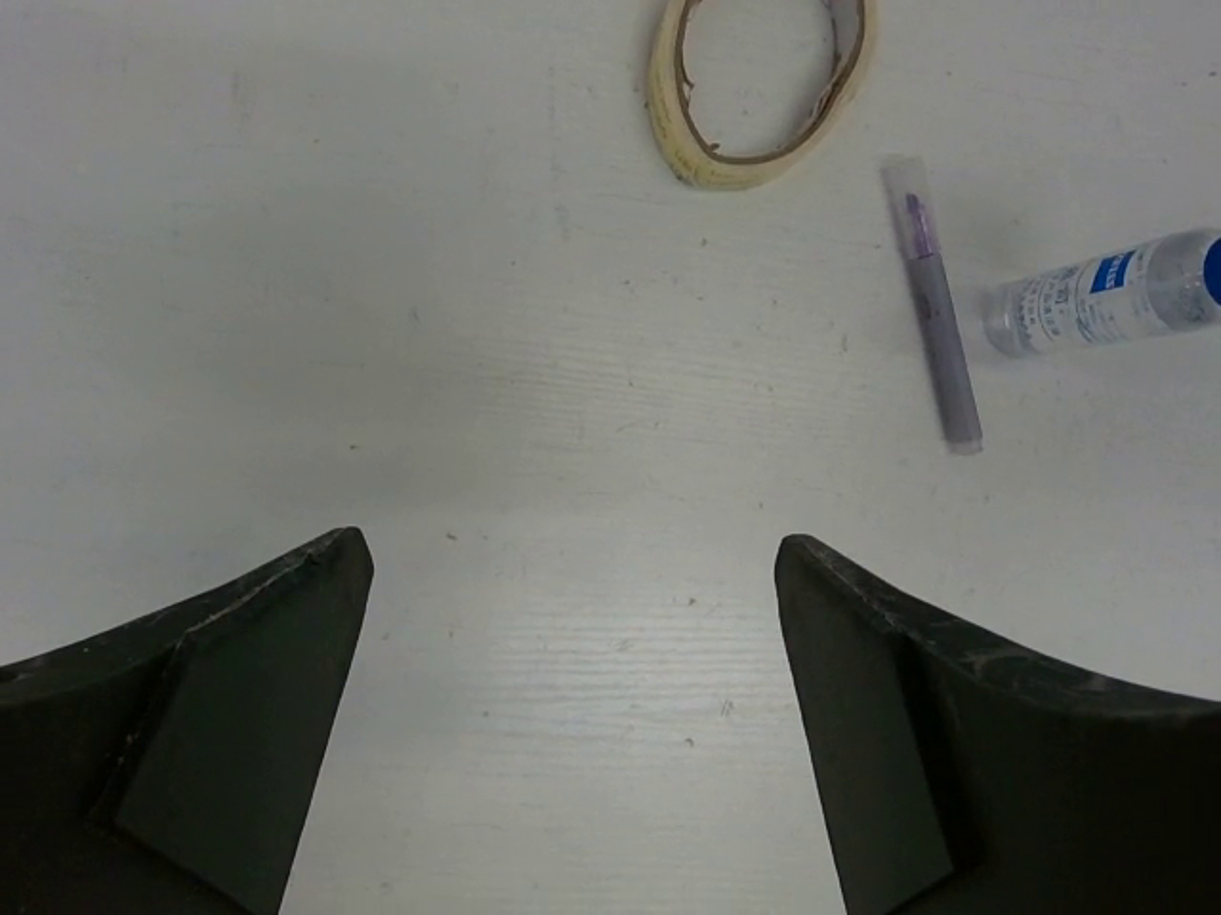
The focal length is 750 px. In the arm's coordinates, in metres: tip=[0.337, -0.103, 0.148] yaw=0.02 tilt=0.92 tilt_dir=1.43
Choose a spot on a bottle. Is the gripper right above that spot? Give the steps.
Bottle: at (1158, 286)
Where the gripper would land: (512, 517)
Offset right in the image: about 0.194 m
Offset up in the image: about 0.074 m
Image right, in the arm's axes = (cos(yaw), sin(yaw)) = (cos(0.02), sin(0.02)) = (1.000, 0.020)
Image up, in the arm's axes = (-sin(yaw), cos(yaw)) = (-0.020, 1.000)
Move = offset right * image right + offset up * image up = 0.194 * (1.000, 0.020) + 0.074 * (-0.020, 1.000) = (0.193, 0.078) m
Goal = tip + move = (0.337, -0.103) + (0.193, 0.078) = (0.530, -0.025) m
Length of the move = sqrt(0.193^2 + 0.078^2) = 0.208 m
Lined up (within 0.02 m)? 0.208 >= 0.02, so no
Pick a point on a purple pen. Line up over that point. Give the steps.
Purple pen: at (905, 176)
Where the gripper would land: (512, 517)
Offset right in the image: about 0.157 m
Offset up in the image: about 0.137 m
Image right, in the arm's axes = (cos(yaw), sin(yaw)) = (cos(0.02), sin(0.02)) = (1.000, 0.020)
Image up, in the arm's axes = (-sin(yaw), cos(yaw)) = (-0.020, 1.000)
Move = offset right * image right + offset up * image up = 0.157 * (1.000, 0.020) + 0.137 * (-0.020, 1.000) = (0.154, 0.140) m
Goal = tip + move = (0.337, -0.103) + (0.154, 0.140) = (0.491, 0.037) m
Length of the move = sqrt(0.154^2 + 0.140^2) = 0.208 m
Lined up before the move (within 0.02 m)? 0.208 >= 0.02, so no
